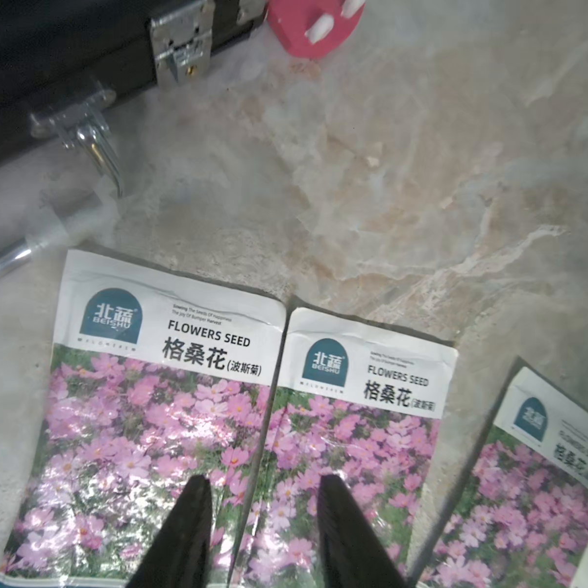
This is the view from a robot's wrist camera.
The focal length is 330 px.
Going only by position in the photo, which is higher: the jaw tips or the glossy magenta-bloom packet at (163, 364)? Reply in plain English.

The glossy magenta-bloom packet at (163, 364) is higher in the photo.

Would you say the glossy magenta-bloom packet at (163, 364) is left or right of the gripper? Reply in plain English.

The answer is left.

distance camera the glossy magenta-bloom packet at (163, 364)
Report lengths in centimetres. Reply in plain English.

Somewhere near 17cm.

